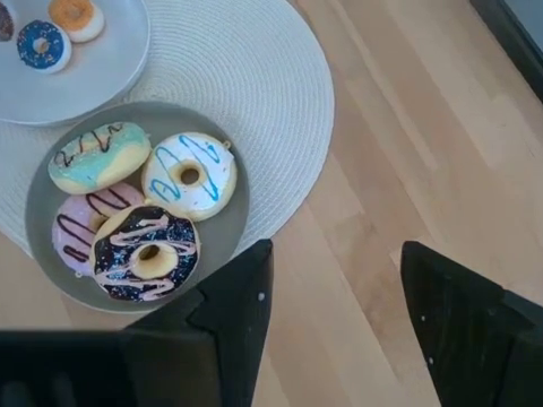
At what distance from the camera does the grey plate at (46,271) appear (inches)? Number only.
12.7
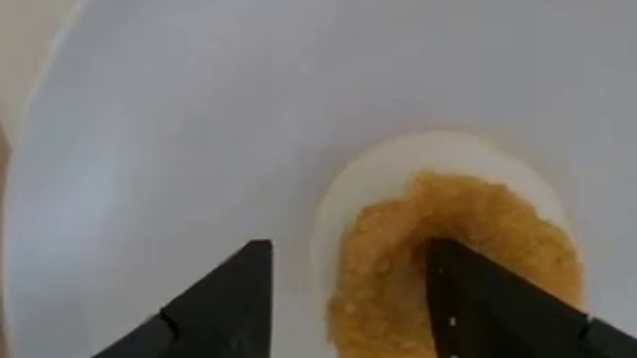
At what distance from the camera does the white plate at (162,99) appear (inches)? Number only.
4.6
